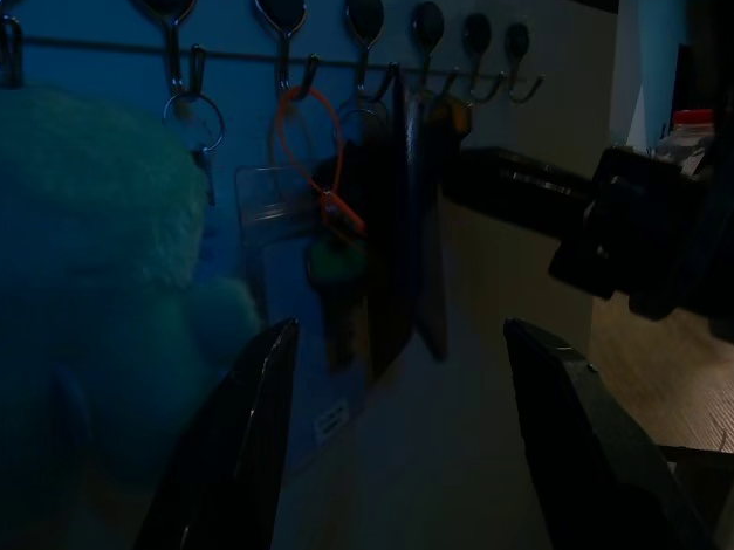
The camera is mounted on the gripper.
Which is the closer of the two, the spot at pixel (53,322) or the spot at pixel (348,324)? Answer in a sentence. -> The spot at pixel (53,322) sits closer.
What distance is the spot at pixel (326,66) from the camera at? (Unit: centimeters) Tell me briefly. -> Close to 19 centimeters.
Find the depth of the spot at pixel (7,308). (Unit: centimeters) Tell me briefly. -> Depth: 9 centimeters.
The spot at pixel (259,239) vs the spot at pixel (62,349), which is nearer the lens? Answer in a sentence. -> The spot at pixel (62,349) is closest.
